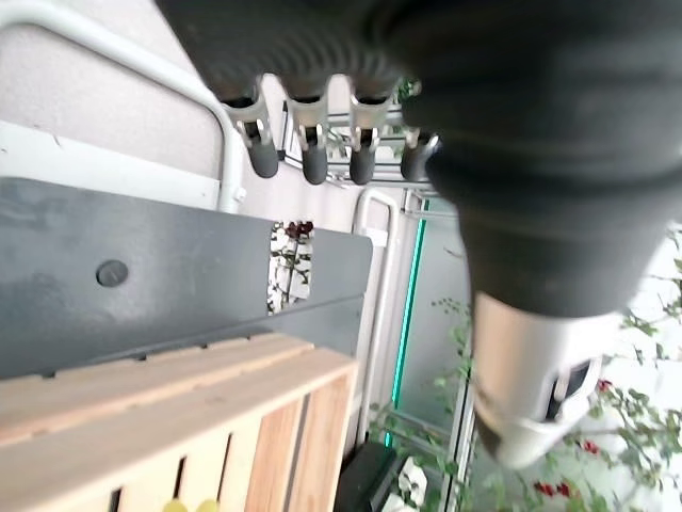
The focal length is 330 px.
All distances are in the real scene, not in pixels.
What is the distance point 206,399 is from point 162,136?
69.4cm

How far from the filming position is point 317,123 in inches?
5.79

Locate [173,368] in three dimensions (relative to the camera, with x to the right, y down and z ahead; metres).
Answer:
(-0.157, 0.083, 0.300)

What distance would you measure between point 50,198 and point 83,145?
19.26 inches

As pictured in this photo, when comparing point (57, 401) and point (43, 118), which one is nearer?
point (57, 401)

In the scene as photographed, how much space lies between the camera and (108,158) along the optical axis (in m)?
0.642

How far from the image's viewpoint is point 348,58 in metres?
0.070

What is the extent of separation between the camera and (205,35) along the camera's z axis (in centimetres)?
6.9

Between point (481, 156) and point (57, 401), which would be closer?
point (481, 156)

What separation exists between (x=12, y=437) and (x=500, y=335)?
257 millimetres

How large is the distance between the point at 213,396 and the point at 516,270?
0.863ft

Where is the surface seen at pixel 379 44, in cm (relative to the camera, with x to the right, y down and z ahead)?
(0.6, -4.3, 6.2)

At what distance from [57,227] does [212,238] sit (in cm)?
14.1

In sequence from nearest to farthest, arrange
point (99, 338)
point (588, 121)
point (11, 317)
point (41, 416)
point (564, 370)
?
point (588, 121) → point (564, 370) → point (41, 416) → point (11, 317) → point (99, 338)

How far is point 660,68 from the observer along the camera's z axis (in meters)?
0.042

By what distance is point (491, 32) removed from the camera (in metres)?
0.046

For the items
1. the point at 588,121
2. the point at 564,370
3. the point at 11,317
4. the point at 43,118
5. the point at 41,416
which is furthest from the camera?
the point at 43,118

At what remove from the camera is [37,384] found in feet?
0.766

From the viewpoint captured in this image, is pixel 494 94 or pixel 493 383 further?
pixel 493 383

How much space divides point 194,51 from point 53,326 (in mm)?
270

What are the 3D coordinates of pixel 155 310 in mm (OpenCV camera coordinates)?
(-185, 33, 319)

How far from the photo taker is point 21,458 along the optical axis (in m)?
0.165

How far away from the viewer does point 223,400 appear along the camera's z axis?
25.8 cm
